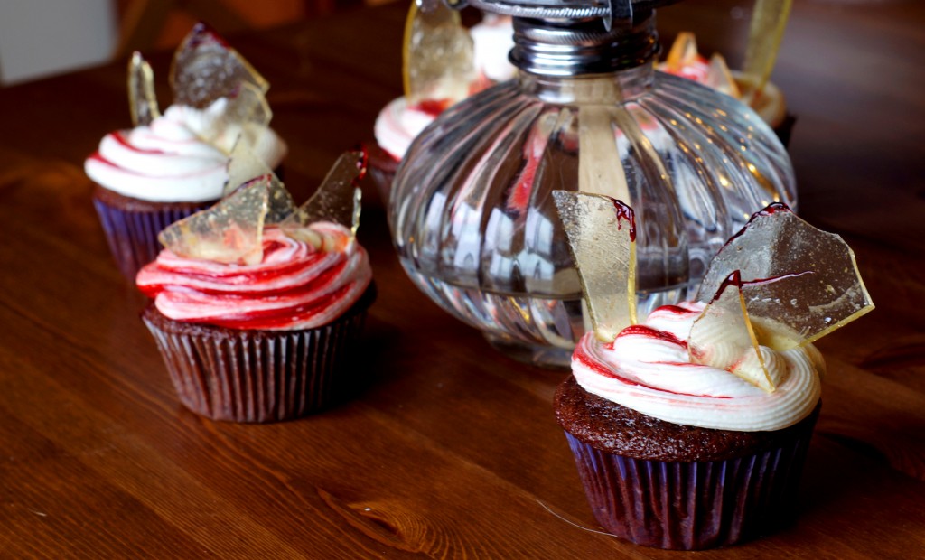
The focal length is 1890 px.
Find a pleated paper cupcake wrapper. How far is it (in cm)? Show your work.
Position in the image: (693, 494)
Edge pixels: (587, 498), (797, 492)
Size in the image = √((797 − 587)² + (498 − 492)²) = 210 px
Real size ≈ 5.7 cm
Distance = focal length × real size / size in the image = 1890 × 5.7 / 210 = 51.3 cm
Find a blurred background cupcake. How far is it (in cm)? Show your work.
Position in the image: (263, 301)
Edge pixels: (203, 415), (351, 153)
Size in the image = √((351 − 203)² + (415 − 153)²) = 301 px
Real size ≈ 9.4 cm
Distance = focal length × real size / size in the image = 1890 × 9.4 / 301 = 59.0 cm
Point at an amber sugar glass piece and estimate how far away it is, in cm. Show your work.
Position in the image: (803, 271)
Edge pixels: (724, 246), (862, 313)
Size in the image = √((862 − 724)² + (313 − 246)²) = 153 px
Real size ≈ 4.1 cm
Distance = focal length × real size / size in the image = 1890 × 4.1 / 153 = 50.6 cm
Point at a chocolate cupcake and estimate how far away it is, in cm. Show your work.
Position in the image: (700, 377)
Edge pixels: (650, 544), (756, 213)
Size in the image = √((756 − 650)² + (544 − 213)²) = 348 px
Real size ≈ 9.3 cm
Distance = focal length × real size / size in the image = 1890 × 9.3 / 348 = 50.5 cm
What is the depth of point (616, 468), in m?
0.51
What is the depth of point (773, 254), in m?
0.50
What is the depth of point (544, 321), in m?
0.58
